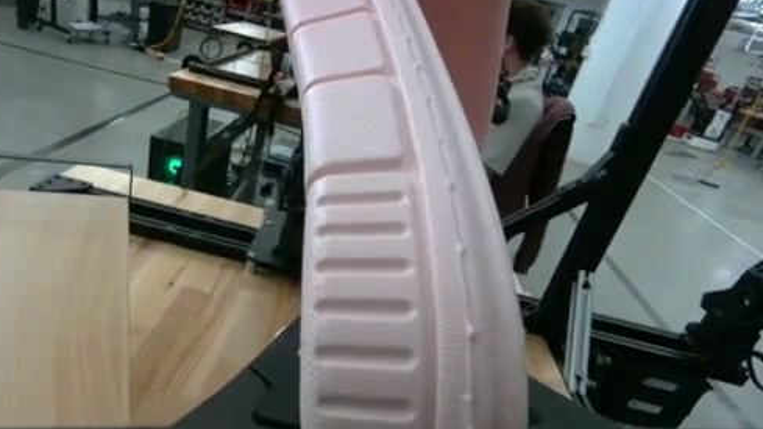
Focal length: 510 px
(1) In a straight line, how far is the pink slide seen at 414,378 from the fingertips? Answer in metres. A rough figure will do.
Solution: 0.05
